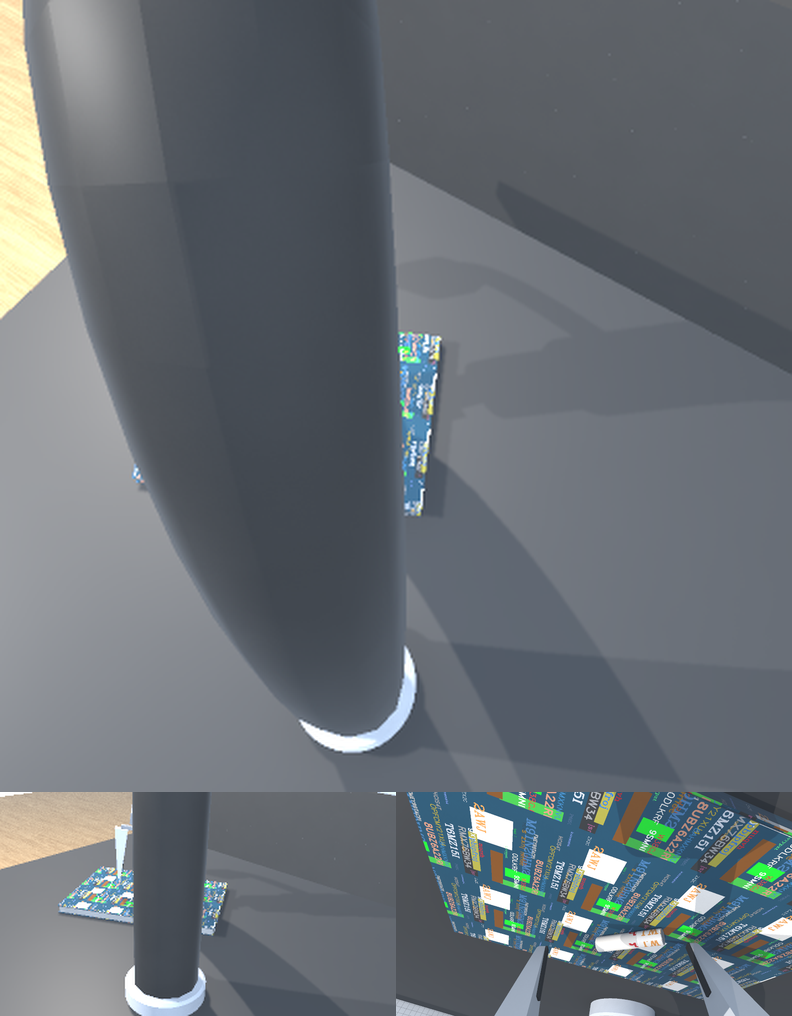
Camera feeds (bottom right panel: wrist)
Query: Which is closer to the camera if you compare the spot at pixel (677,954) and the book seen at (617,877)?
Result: the book seen at (617,877)
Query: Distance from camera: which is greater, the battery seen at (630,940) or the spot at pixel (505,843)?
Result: the battery seen at (630,940)
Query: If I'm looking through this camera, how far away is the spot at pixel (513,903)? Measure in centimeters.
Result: 14.5 centimeters
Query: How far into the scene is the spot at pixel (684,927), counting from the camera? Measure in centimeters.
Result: 13.8 centimeters
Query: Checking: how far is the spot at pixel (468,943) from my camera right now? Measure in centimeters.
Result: 23.1 centimeters
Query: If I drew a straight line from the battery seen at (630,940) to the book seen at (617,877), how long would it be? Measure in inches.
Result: 1.8 inches
